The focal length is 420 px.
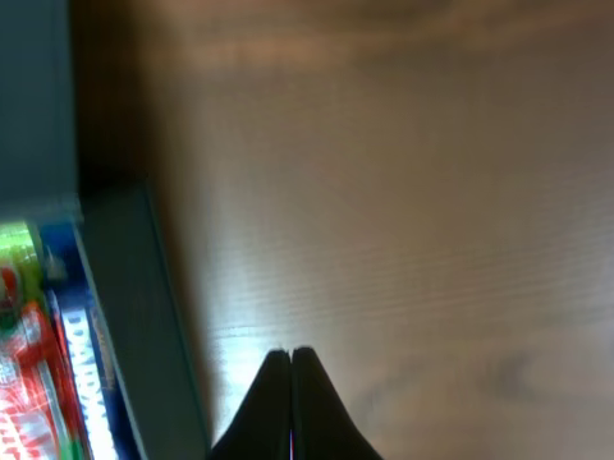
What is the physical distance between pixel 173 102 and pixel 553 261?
229 mm

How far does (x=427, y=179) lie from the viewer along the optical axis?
0.23 meters

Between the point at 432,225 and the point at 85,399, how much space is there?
191mm

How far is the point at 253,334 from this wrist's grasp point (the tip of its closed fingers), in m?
0.15

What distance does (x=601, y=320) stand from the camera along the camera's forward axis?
0.26 meters

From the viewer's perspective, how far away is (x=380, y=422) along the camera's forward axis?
0.879 ft

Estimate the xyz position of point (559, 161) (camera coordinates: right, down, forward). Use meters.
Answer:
(0.137, -0.037, 0.231)

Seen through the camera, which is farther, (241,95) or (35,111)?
(241,95)

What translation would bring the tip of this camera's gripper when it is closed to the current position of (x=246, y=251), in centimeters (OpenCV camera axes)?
(-2.8, -2.3, 13.2)

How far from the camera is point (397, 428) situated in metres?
0.27

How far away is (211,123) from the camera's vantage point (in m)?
0.21

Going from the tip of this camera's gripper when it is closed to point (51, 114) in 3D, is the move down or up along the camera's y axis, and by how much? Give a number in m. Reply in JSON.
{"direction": "up", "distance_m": 0.074}

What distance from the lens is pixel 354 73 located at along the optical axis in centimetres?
20.7

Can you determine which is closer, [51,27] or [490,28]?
[51,27]

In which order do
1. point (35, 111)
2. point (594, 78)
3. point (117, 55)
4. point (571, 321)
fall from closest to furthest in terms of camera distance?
point (35, 111), point (117, 55), point (594, 78), point (571, 321)

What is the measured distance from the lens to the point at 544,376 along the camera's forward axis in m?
0.27

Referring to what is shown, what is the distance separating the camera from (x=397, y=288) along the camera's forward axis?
243 mm

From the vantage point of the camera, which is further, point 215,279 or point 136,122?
point 215,279

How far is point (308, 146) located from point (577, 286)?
18.2cm

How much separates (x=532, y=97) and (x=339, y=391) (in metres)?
0.20

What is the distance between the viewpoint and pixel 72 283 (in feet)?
0.55

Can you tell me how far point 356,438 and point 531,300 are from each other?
23.4cm

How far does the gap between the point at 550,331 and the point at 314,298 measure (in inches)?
5.87

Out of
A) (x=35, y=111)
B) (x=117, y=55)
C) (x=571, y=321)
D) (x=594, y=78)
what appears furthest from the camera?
(x=571, y=321)

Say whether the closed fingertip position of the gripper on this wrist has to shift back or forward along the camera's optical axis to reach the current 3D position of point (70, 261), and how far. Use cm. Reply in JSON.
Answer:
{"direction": "forward", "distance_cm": 7.5}

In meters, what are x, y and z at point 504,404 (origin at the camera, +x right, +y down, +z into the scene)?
(0.127, 0.113, 0.273)

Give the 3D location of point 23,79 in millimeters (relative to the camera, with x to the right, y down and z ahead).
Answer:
(-98, -52, 137)
